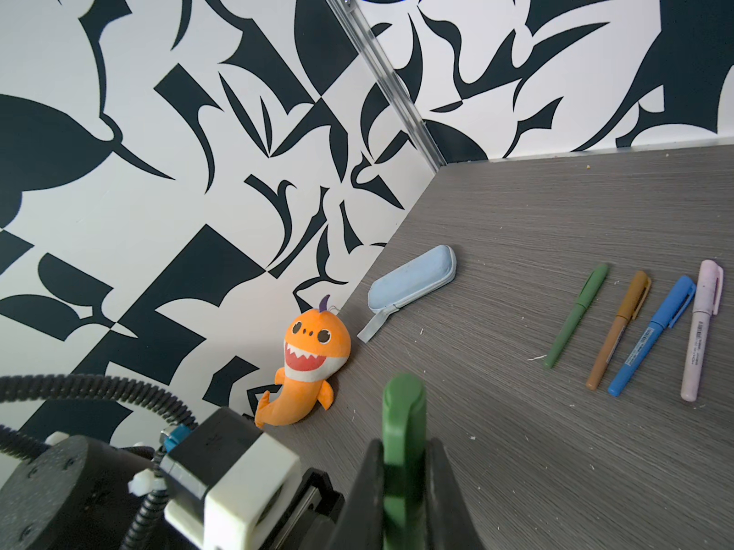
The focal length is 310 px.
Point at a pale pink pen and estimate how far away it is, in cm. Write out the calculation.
Location: (700, 328)
Edge pixels: (689, 402), (714, 261)
Apparent size = √((714 - 689)² + (402 - 261)²) = 143 px
True size ≈ 13.6 cm
Depth = focal length · true size / apparent size = 310 · 13.6 / 143 = 29.5 cm
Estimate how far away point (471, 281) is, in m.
0.51
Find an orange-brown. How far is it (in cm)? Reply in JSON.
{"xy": [620, 328], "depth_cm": 32.8}
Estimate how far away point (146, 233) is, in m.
0.51
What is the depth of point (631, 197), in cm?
42.0
